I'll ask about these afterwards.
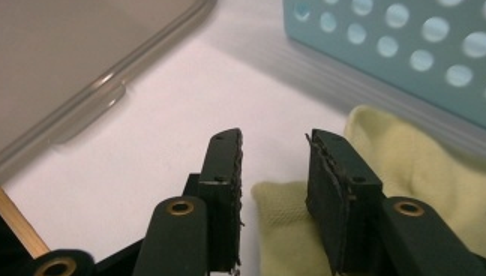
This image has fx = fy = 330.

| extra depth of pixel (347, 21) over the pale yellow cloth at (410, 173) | 43 millimeters |
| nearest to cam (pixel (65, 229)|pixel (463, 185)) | Pixel (463, 185) |
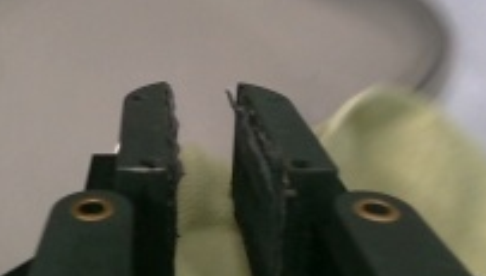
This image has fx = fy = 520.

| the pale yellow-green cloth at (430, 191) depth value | 110 millimeters |
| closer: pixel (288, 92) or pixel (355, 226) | Pixel (355, 226) |
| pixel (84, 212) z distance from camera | 68 millimeters |
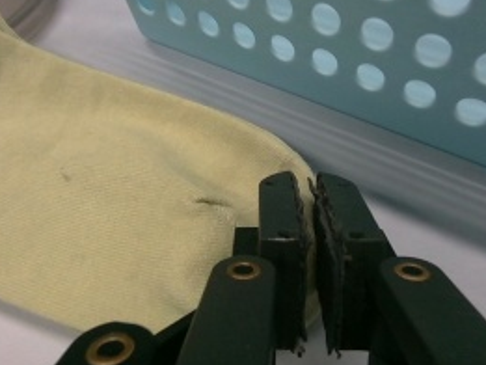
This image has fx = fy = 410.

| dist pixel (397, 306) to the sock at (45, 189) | 96 millimeters |
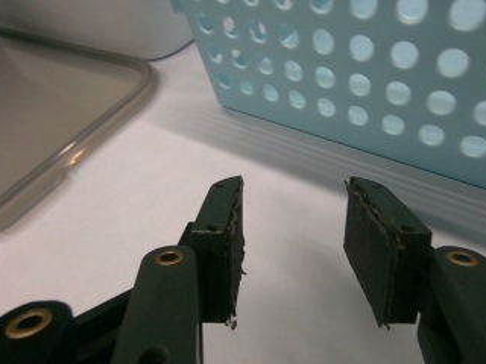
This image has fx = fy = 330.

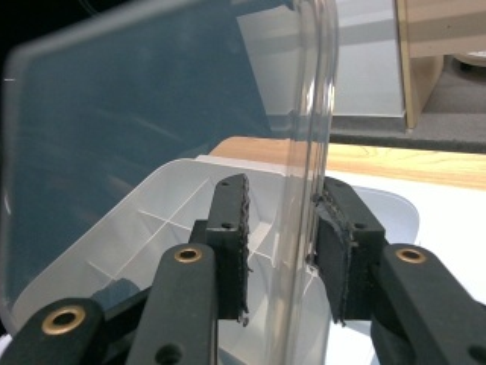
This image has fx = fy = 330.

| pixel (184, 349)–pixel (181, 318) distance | 6 millimeters |
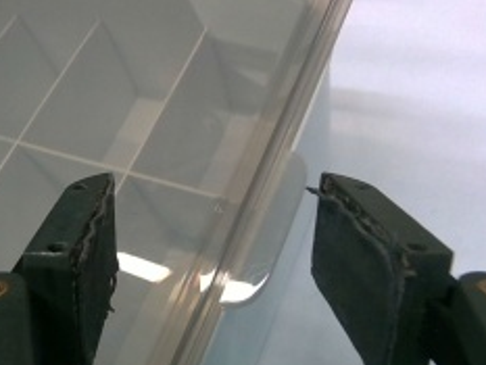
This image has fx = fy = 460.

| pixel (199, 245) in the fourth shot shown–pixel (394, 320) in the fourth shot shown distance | 46 millimeters |
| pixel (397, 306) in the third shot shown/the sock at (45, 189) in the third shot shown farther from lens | The sock at (45, 189) in the third shot shown |
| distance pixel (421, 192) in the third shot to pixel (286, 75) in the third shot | 59 millimeters |
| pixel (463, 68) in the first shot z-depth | 122 millimeters |
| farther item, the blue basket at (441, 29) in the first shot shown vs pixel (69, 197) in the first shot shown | Pixel (69, 197) in the first shot shown |
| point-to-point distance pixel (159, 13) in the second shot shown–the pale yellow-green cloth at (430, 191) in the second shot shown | 123 millimeters |
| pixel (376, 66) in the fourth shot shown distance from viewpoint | 115 millimeters |
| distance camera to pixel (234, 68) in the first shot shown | 172 millimeters |
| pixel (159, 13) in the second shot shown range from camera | 195 millimeters |
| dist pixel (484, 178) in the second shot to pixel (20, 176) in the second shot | 124 millimeters |
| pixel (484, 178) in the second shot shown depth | 115 millimeters |
